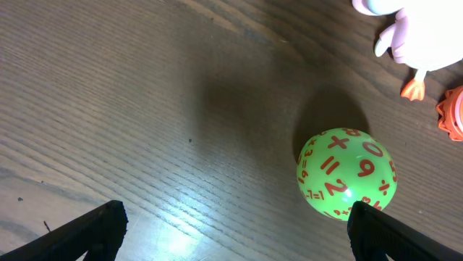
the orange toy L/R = right
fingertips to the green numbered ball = 0.087 m
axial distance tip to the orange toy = 0.114 m
